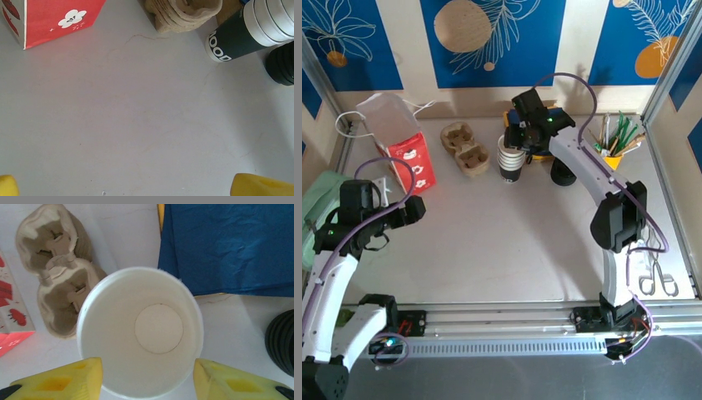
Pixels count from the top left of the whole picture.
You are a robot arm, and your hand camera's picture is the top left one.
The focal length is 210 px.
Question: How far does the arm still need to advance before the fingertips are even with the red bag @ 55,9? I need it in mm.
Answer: ~170 mm

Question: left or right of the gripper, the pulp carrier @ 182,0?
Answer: right

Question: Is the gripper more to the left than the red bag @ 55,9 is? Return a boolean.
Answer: false

